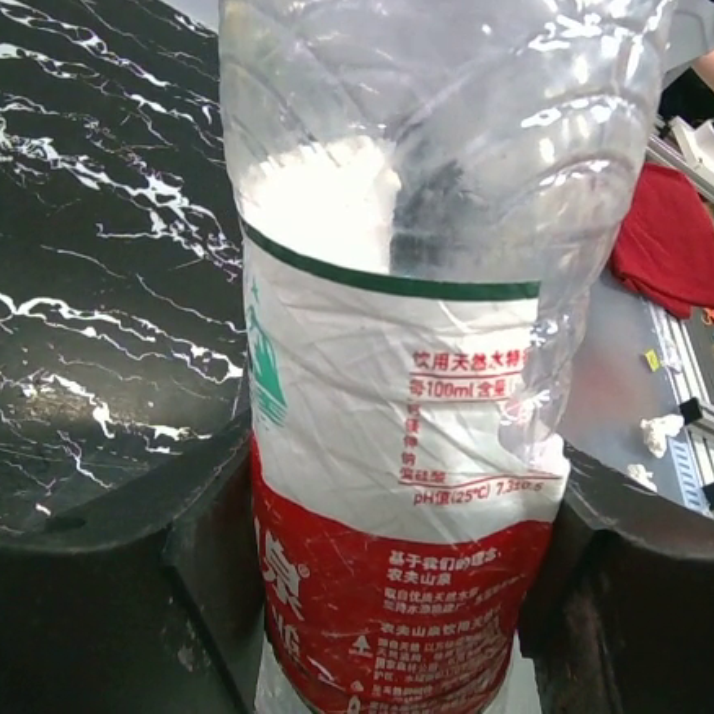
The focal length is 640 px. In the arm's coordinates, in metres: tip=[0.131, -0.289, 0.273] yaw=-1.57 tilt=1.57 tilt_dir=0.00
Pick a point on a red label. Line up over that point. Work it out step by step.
Red label: pixel (383, 625)
Spot straight below the gripper: (107, 649)
Gap right in the picture ≈ -0.019 m (as if seen from straight overhead; perspective puts the point's pixel right of the landing spot)
Gap up in the picture ≈ -0.057 m (as if seen from straight overhead; perspective puts the point's pixel above the landing spot)
Picture right, in the arm's axes = (cos(yaw), sin(yaw)) = (cos(-1.57), sin(-1.57)) = (0.001, -1.000)
Picture up, in the arm's axes = (-sin(yaw), cos(yaw)) = (1.000, 0.001)
Move = gap right × picture right + gap up × picture up = -0.019 × (0.001, -1.000) + (-0.057) × (1.000, 0.001) = (-0.057, 0.019) m
Goal = tip + move = (0.131, -0.289) + (-0.057, 0.019) = (0.074, -0.270) m
Distance to move = √((-0.057)² + 0.019²) = 0.060 m
Lined up to begin with (within 0.02 m)? 0.060 ≥ 0.02, so no
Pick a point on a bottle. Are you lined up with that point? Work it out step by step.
Bottle: pixel (440, 95)
Spot straight below the gripper: (107, 649)
Gap right in the picture ≈ -0.046 m (as if seen from straight overhead; perspective puts the point's pixel right of the landing spot)
Gap up in the picture ≈ -0.023 m (as if seen from straight overhead; perspective puts the point's pixel above the landing spot)
Picture right, in the arm's axes = (cos(yaw), sin(yaw)) = (cos(-1.57), sin(-1.57)) = (0.001, -1.000)
Picture up, in the arm's axes = (-sin(yaw), cos(yaw)) = (1.000, 0.001)
Move = gap right × picture right + gap up × picture up = -0.046 × (0.001, -1.000) + (-0.023) × (1.000, 0.001) = (-0.023, 0.046) m
Goal = tip + move = (0.131, -0.289) + (-0.023, 0.046) = (0.108, -0.243) m
Distance to move = √((-0.023)² + 0.046²) = 0.051 m
Lined up (within 0.02 m)? 0.051 ≥ 0.02, so no
